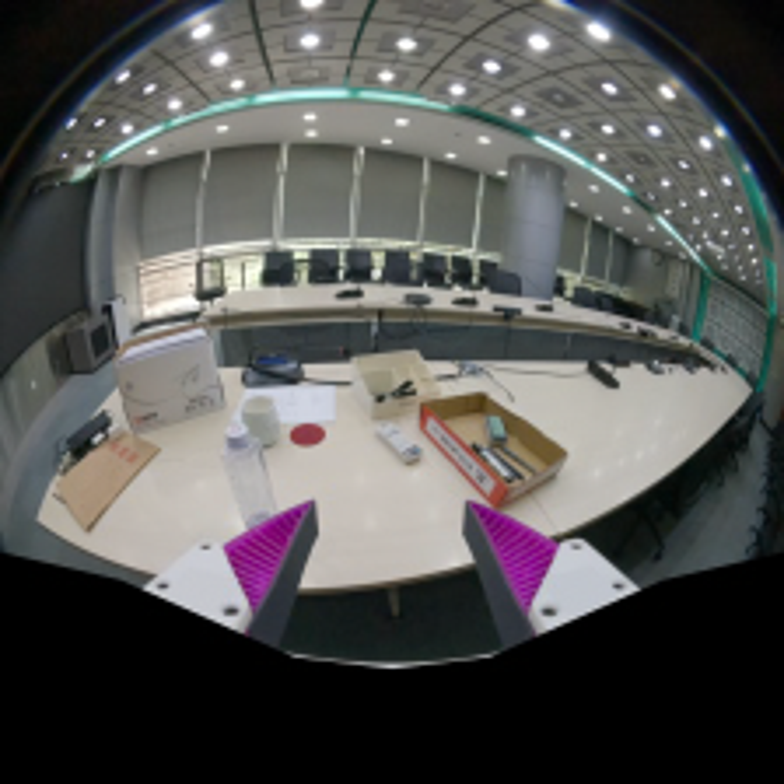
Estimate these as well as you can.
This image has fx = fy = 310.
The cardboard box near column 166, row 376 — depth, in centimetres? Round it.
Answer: About 65 cm
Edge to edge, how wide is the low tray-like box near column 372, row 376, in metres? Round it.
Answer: About 0.24 m
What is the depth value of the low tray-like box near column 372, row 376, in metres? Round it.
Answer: About 0.89 m
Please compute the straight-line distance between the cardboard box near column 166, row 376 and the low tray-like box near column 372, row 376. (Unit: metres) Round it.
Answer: About 0.60 m
